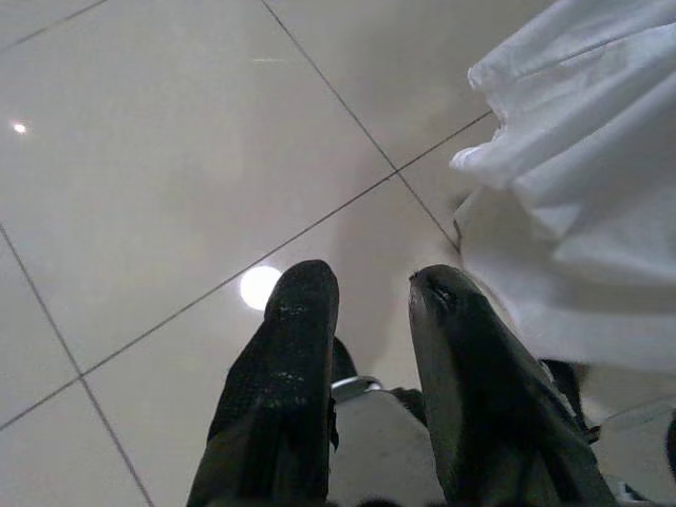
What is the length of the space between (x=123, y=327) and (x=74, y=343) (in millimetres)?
71

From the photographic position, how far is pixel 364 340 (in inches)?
25.12

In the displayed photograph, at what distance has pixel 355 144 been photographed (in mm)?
702

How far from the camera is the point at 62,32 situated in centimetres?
72.4

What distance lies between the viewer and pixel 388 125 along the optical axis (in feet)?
2.357

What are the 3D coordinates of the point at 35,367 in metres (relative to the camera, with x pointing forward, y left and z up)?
(0.611, 0.435, -0.161)

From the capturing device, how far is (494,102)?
1.201 feet

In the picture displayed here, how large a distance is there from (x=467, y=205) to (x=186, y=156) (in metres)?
0.453

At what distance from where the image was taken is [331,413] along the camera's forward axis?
0.238ft

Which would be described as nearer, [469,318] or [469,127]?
[469,318]

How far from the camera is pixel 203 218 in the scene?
26.14 inches

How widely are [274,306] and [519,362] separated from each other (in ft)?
0.137

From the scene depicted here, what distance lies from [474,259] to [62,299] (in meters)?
0.622

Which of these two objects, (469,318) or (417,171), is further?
(417,171)

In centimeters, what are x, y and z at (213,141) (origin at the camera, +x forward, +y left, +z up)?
(69.0, 20.2, 18.4)

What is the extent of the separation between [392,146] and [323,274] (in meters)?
0.654

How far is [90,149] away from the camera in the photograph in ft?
2.234

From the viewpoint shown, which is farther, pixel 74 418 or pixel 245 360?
pixel 74 418

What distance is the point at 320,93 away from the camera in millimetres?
721

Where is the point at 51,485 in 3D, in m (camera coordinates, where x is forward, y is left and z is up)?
(0.584, 0.392, -0.315)

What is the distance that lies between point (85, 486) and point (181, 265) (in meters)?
0.326
